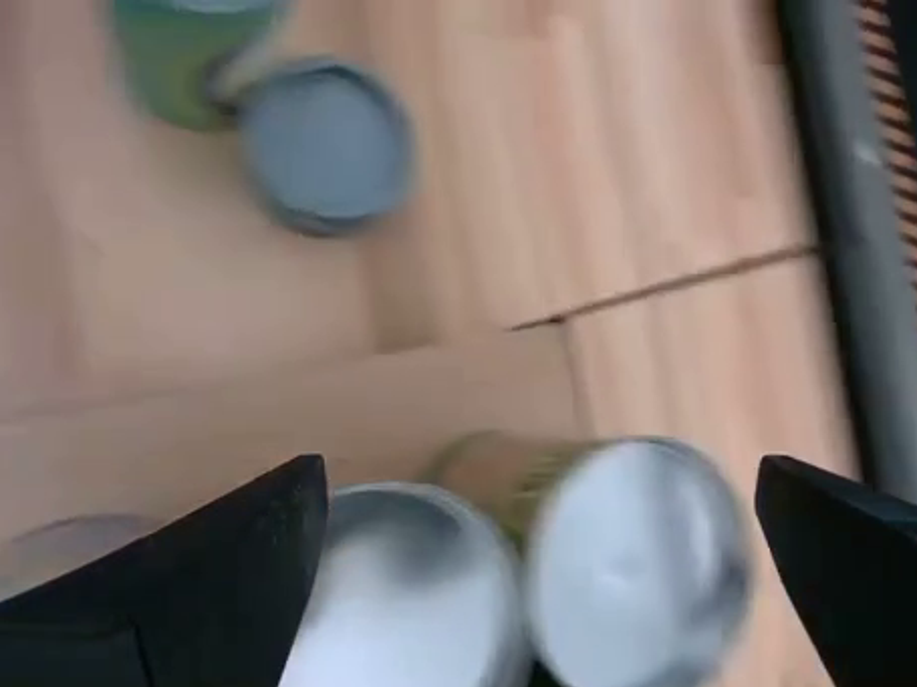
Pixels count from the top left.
Along the viewing direction, how far away is the teal can at (180, 37)?
A. 20.0 cm
B. 36.9 cm
C. 68.0 cm
A.

Please give the three-axis offset from the jaws to the round grey lid at (323, 119).
A. left 7.7 cm / down 5.7 cm / forward 17.9 cm
B. right 7.7 cm / down 5.7 cm / forward 17.9 cm
C. left 7.7 cm / up 5.7 cm / forward 17.9 cm
D. right 7.7 cm / up 5.7 cm / forward 17.9 cm
C.

If you want to line up with the teal can at (180, 37), is it a left or a right move?
A. left
B. right
A.

